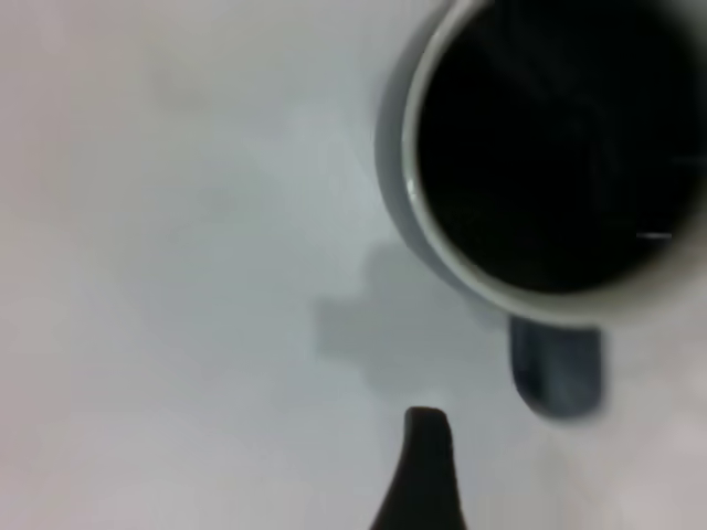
<question>If I'm looking through this camera, how far away is the point at x=363, y=98 (centimetres)? No need to be exact. Say it as you would aloud.</question>
<answer>twenty-four centimetres</answer>
<question>How far into the scene is the point at x=671, y=308, counting from the camera (centimetres)? No need to be exact. Say it as you would aloud.</question>
<answer>twenty-six centimetres</answer>
<question>From where this photo was taken, how far away is the point at x=642, y=498 (centimetres)? No need to be exact. Say it as you would aloud.</question>
<answer>twenty-seven centimetres</answer>
<question>In this image, is the point at x=291, y=61 over 10 centimetres away from the camera? Return a boolean.</question>
<answer>true</answer>
<question>Camera-to-point at x=274, y=437 range (centimetres)? No need to be exact. Say it as you would aloud.</question>
<answer>twenty-eight centimetres</answer>
<question>Could you estimate how far the point at x=64, y=360 is from the camera (centimetres)? No need to be exact. Say it as you would aloud.</question>
<answer>twenty-seven centimetres</answer>
<question>Straight-line distance, the point at x=291, y=61 to the point at x=363, y=98 (centimetres)? No need to be exact. Say it as you would aloud.</question>
<answer>three centimetres</answer>
